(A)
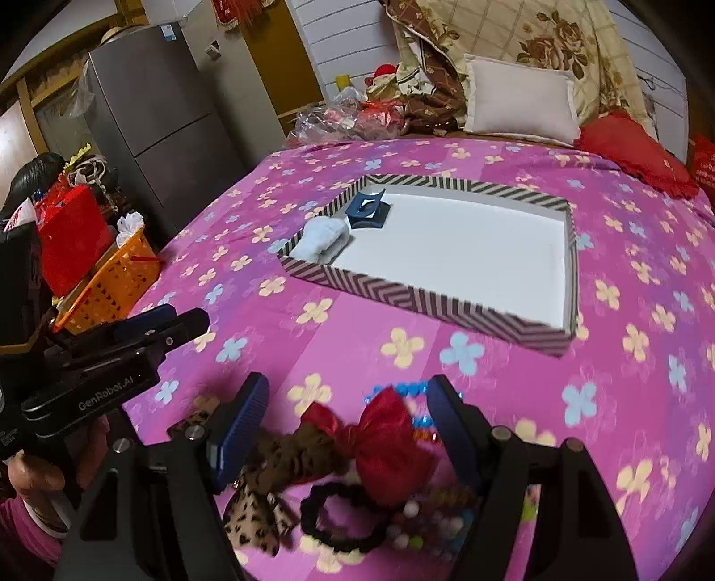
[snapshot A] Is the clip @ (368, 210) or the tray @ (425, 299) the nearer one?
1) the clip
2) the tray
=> 2
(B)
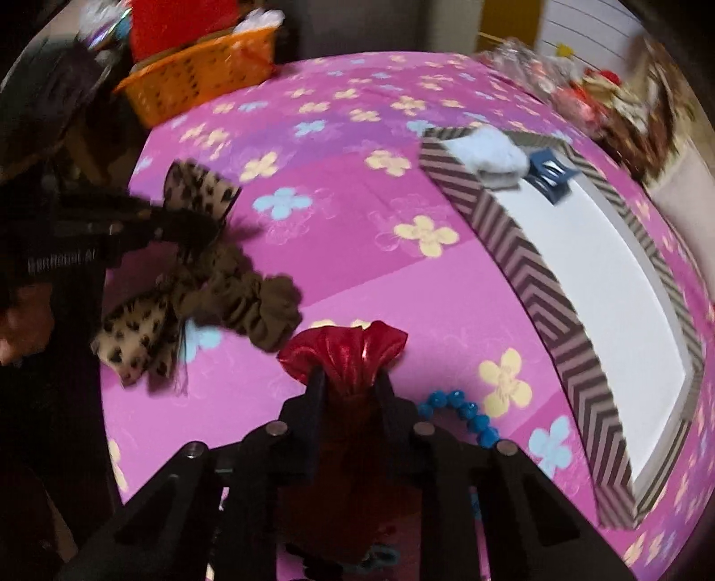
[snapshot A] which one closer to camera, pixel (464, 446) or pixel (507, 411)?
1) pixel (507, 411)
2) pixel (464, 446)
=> 2
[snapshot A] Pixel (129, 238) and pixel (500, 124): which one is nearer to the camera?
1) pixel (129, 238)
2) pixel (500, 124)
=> 1
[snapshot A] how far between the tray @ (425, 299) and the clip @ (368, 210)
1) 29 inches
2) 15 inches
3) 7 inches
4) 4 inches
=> 3
